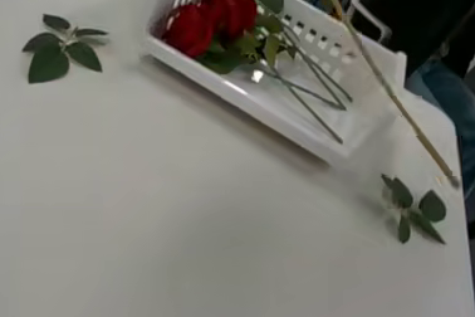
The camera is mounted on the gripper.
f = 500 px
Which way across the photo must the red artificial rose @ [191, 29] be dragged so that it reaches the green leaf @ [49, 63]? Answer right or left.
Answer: left
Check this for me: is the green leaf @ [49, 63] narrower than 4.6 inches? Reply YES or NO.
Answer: YES
